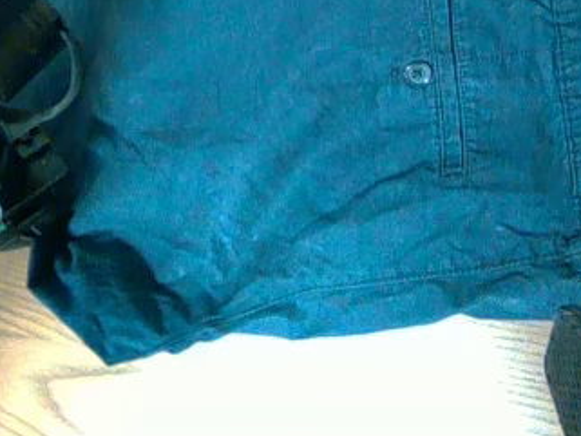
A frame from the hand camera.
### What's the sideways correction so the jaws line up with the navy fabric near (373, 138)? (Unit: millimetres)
right by 73 millimetres

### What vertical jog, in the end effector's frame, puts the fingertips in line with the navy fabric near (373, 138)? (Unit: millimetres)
down by 79 millimetres

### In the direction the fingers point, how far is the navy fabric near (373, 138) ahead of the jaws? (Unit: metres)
0.263 metres

